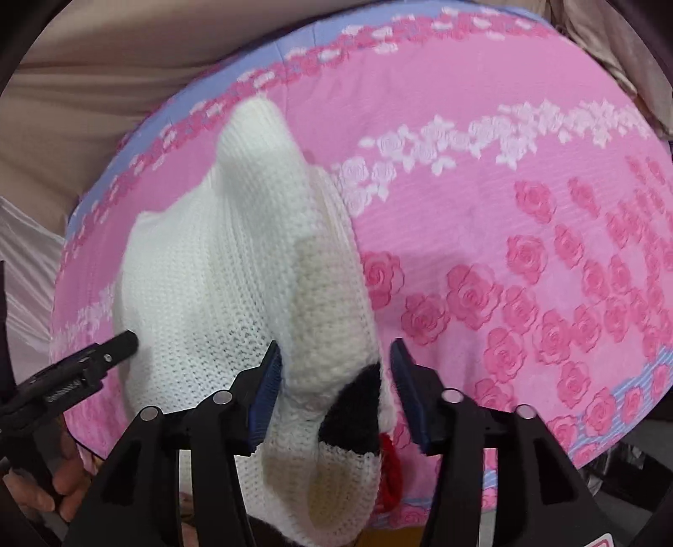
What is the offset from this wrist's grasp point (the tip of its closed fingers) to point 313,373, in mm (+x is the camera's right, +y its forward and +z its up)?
(-11, -26, -1)

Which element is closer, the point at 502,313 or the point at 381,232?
the point at 502,313

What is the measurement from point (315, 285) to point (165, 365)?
12.1cm

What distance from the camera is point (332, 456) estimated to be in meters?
0.10

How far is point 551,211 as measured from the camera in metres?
0.14

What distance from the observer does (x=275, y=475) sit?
99 mm

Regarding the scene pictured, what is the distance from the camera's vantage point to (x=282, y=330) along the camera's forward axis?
112 millimetres

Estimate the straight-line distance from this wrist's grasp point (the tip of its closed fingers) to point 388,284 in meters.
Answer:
0.06

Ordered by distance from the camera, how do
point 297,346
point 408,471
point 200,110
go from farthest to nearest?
point 200,110 > point 408,471 > point 297,346

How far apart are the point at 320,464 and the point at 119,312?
200mm

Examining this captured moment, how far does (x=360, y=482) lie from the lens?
93 mm

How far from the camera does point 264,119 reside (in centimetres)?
13.1

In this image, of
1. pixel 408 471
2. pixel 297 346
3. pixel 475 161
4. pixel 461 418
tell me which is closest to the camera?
pixel 461 418

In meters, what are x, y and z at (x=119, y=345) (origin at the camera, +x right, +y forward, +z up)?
(-0.159, 0.136, -0.046)

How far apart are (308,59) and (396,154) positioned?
10.24 inches

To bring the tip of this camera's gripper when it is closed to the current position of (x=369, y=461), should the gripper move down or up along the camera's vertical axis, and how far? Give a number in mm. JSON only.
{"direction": "down", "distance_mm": 43}

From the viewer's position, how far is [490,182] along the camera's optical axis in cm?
16.3

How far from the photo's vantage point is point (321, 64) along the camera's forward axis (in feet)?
0.86

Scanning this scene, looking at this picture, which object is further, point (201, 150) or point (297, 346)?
point (201, 150)

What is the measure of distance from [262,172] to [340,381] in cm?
10.8

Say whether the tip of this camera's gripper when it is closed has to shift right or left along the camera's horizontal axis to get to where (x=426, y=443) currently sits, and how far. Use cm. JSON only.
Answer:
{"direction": "right", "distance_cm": 2.4}

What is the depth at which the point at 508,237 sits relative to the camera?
150 mm

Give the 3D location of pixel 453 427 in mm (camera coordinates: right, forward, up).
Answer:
(33, 61, -42)

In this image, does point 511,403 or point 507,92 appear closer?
point 511,403

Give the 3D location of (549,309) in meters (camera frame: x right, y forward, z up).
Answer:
(0.141, 0.130, -0.018)

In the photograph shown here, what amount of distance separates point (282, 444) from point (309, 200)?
115 mm

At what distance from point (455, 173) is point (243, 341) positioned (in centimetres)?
18.6
